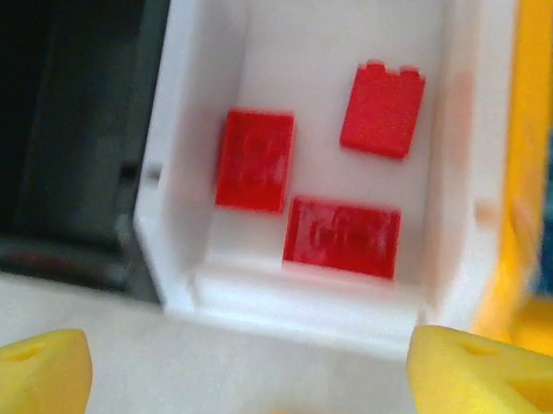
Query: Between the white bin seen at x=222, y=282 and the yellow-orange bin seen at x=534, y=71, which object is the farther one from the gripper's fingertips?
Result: the yellow-orange bin
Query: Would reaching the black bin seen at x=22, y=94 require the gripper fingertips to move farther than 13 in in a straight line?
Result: no
